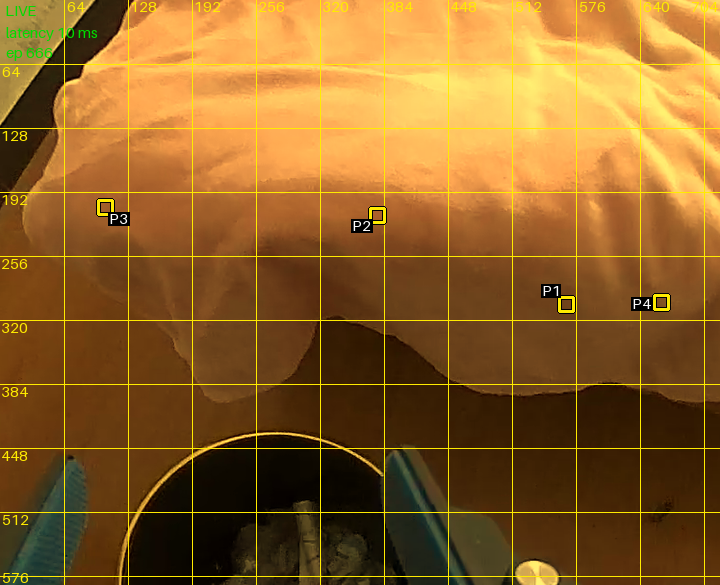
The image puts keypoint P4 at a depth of 28.6 cm.
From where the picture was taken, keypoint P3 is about 34.8 cm away.
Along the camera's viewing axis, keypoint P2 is 29.0 cm out.
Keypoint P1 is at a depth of 30.1 cm.
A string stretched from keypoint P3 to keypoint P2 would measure 17.9 cm.
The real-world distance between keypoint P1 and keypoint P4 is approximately 5.4 cm.
